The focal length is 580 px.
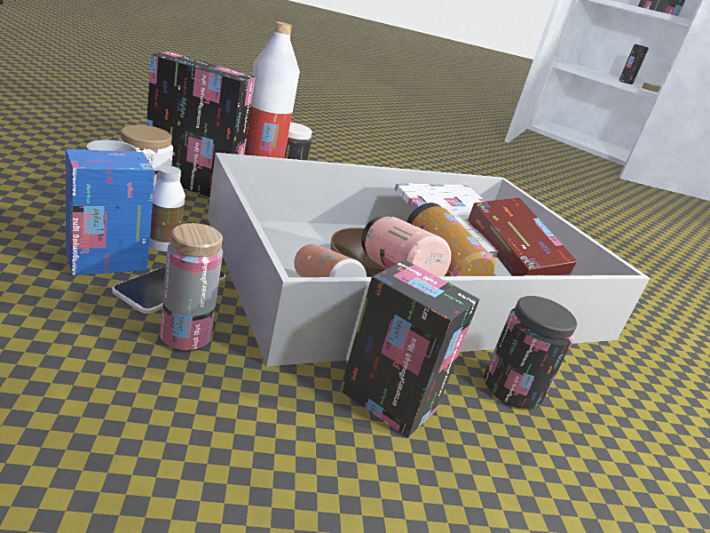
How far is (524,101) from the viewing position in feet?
6.64

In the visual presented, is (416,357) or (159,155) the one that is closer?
(416,357)

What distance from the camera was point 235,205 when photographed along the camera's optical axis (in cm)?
84.0

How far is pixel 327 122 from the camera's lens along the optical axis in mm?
1755

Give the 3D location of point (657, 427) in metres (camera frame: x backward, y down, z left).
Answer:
(-0.777, 0.214, -0.402)

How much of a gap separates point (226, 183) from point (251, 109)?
29.8cm

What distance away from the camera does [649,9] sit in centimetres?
205.8

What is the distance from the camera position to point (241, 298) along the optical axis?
808mm

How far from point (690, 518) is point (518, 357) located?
0.25 m

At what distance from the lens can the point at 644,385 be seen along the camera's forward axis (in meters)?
0.86

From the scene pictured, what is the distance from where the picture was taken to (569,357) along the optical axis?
88.3 centimetres

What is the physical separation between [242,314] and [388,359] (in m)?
0.24

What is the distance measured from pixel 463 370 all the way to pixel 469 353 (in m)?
0.05

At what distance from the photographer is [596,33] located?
2356mm

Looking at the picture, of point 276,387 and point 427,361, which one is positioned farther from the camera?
point 276,387

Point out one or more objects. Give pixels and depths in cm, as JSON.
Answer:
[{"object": "box", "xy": [107, 210], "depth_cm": 75.4}, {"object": "bottle", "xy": [272, 96], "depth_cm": 110.3}, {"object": "jar", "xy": [405, 244], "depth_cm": 78.0}]

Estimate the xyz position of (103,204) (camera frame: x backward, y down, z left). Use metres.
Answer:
(-0.747, -0.079, 0.322)

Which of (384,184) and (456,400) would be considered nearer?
(456,400)
